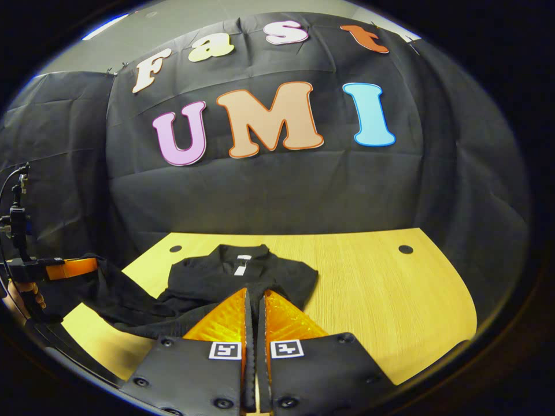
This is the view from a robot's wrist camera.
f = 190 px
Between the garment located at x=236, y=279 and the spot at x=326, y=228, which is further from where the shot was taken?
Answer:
the spot at x=326, y=228
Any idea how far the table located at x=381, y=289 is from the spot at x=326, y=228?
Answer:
approx. 38.7 cm
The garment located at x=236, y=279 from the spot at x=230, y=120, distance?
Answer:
approx. 63.2 cm
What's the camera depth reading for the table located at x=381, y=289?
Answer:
approx. 38.8 cm
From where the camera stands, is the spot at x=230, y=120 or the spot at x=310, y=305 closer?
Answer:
the spot at x=310, y=305
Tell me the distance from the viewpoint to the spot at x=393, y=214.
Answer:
approx. 67.0 cm
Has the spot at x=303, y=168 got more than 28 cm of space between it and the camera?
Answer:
yes
